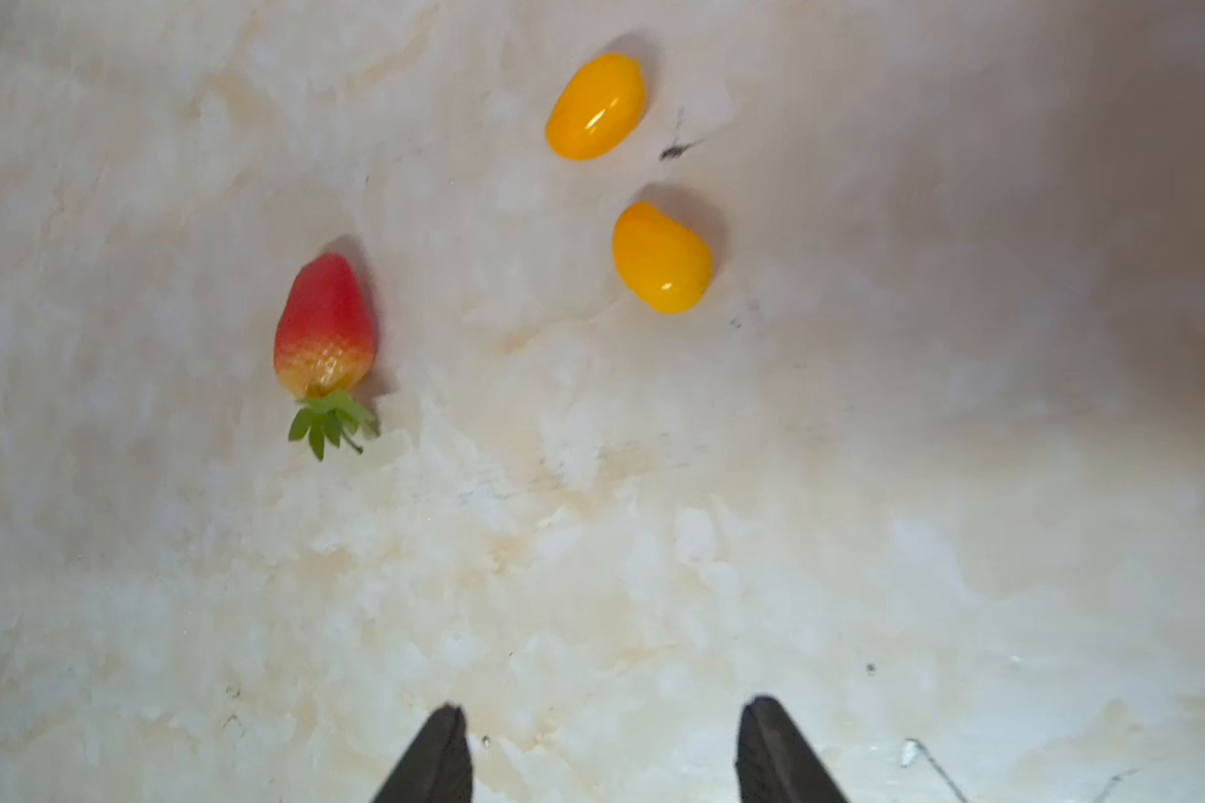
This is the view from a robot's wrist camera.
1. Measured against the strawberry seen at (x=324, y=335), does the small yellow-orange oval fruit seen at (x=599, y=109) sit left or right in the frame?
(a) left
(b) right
(b)
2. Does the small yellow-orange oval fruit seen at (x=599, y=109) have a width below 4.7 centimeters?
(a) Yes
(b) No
(a)
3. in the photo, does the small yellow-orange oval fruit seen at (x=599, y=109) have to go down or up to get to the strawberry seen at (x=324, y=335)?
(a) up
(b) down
(b)
